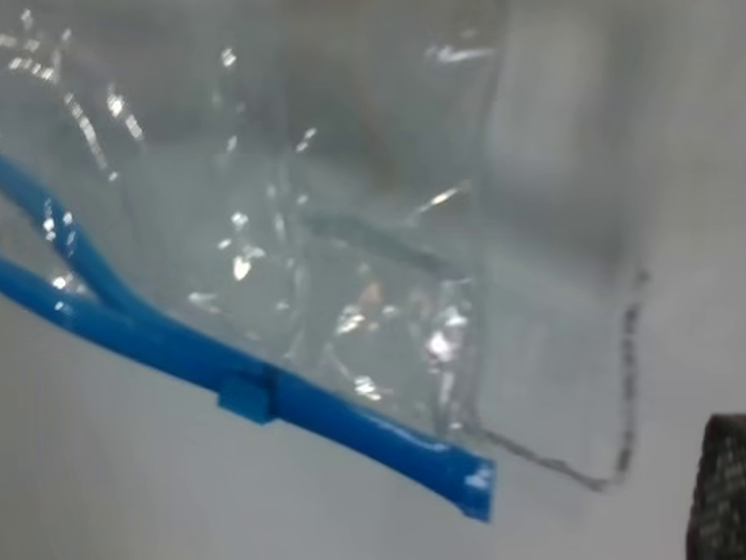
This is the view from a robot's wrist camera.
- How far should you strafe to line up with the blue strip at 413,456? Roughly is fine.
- 2 centimeters right to line up with the blue strip at 413,456.
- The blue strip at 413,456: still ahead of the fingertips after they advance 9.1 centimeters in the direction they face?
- no
